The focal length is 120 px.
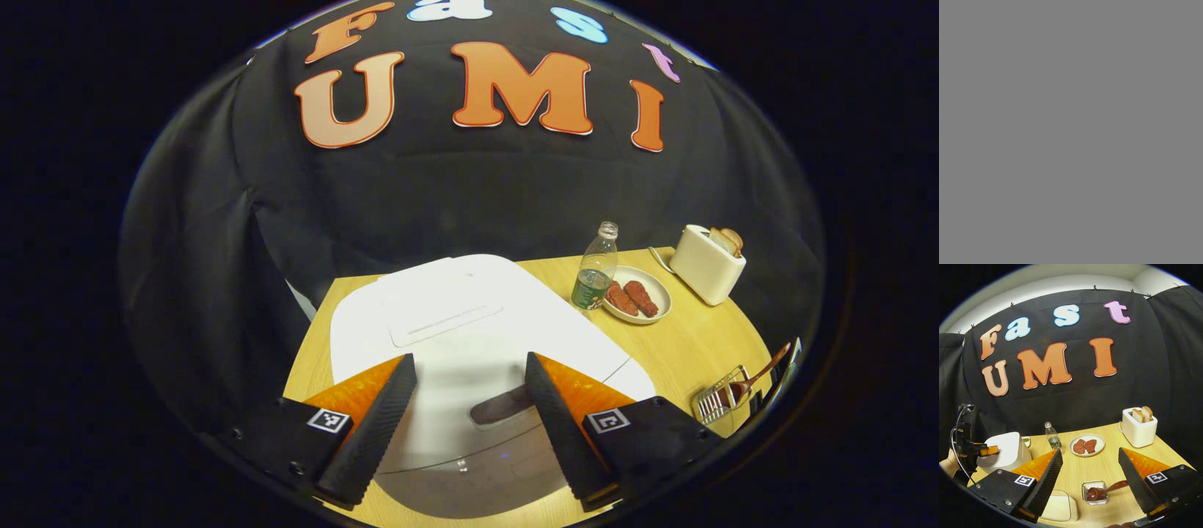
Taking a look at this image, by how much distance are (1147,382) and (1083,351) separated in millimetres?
500

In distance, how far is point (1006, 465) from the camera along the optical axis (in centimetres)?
26.6

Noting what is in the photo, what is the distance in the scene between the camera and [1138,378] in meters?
0.696

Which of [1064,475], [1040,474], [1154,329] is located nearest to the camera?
[1040,474]

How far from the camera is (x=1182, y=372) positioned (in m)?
0.533

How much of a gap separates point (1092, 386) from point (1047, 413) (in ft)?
1.228

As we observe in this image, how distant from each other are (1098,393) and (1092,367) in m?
0.196

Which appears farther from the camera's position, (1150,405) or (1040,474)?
(1150,405)

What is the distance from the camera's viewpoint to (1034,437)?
79.5 centimetres

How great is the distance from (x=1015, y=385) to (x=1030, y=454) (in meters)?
0.528

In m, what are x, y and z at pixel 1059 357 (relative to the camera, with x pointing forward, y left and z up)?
(0.706, 0.080, 0.274)

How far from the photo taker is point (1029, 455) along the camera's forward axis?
494mm

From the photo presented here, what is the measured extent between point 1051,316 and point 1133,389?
811 mm

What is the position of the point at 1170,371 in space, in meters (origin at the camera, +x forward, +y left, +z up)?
(0.644, -0.741, 0.229)

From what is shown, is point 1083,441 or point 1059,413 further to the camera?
point 1059,413

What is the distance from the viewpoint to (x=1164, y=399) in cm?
70.8

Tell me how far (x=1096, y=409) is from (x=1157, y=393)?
18.98 inches

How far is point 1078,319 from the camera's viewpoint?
2.058 ft

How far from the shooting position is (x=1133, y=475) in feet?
0.234

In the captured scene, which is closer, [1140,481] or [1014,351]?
[1140,481]

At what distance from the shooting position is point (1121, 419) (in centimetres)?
78.5

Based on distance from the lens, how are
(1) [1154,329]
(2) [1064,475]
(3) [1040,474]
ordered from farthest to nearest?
(1) [1154,329], (2) [1064,475], (3) [1040,474]

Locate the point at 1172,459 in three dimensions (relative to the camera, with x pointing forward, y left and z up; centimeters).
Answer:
(28.5, -41.6, -31.3)
